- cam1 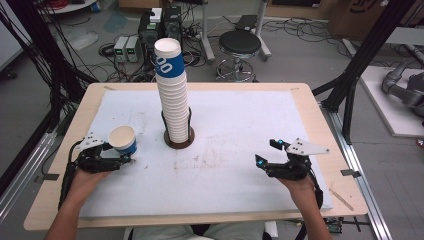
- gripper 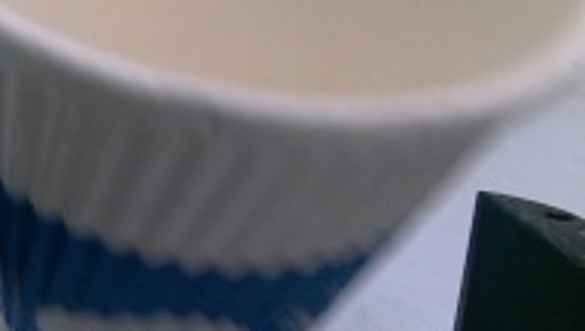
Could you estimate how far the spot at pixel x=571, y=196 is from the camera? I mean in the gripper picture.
195 millimetres.
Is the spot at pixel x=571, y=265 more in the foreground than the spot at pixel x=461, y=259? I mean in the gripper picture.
yes
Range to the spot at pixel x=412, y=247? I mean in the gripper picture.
Estimated at 168 millimetres.
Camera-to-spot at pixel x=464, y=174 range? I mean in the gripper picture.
It's 190 millimetres away.
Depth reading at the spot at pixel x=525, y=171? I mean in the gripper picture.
It's roughly 198 millimetres from the lens.
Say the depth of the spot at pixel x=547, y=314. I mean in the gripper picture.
Close to 91 millimetres.
